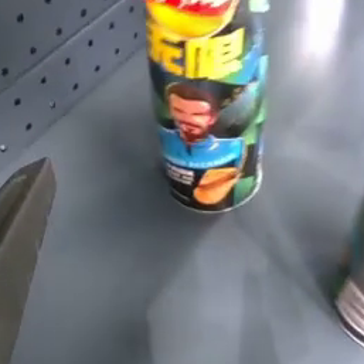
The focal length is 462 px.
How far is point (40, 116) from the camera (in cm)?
33.2
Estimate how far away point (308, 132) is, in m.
0.324
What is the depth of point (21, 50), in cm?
29.5
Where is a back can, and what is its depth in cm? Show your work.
Position in the image: (206, 77)
Edges: (150, 74), (266, 72)
Apparent size = √((266 - 150)² + (74 - 72)²) = 116 px
True size ≈ 5.7 cm
Distance = focal length × true size / apparent size = 462 × 5.7 / 116 = 22.7 cm
